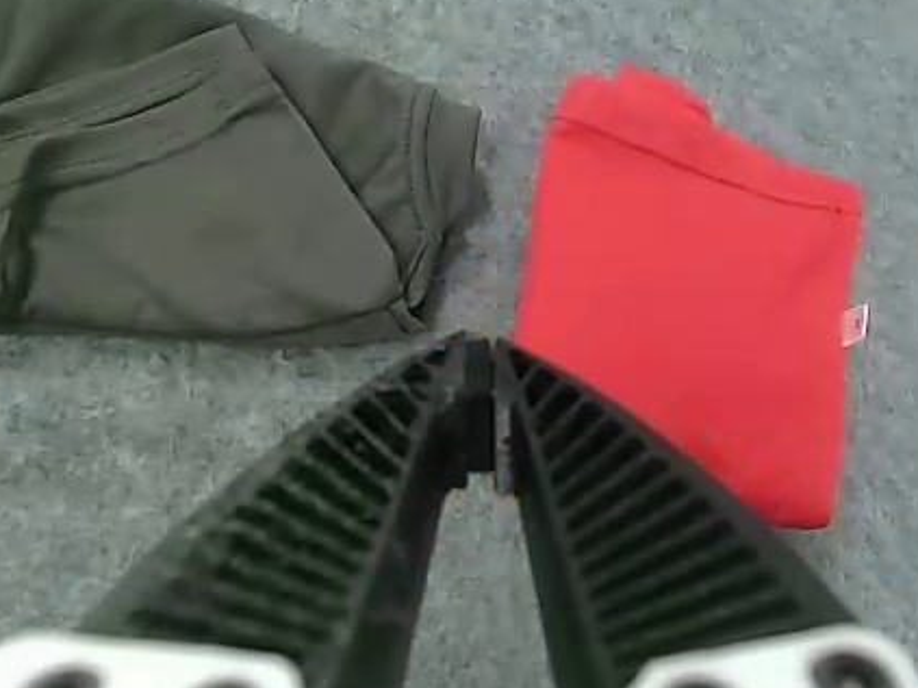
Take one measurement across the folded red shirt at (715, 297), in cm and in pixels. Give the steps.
Physical span: about 15.0 cm
Opposite edges: (535, 193), (845, 372)
Apparent span = sqrt((845 - 535)^2 + (372 - 193)^2) = 358 px
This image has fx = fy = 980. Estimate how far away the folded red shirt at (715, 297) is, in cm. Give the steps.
Distance = focal length * physical span / apparent span = 980 * 15.0 / 358 = 41.1 cm
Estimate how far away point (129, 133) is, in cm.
34.4
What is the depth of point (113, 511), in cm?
30.0
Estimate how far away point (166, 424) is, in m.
0.315
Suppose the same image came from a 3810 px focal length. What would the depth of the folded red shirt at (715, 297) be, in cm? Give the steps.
Distance = focal length * physical span / apparent span = 3810 * 15.0 / 358 = 159.6 cm
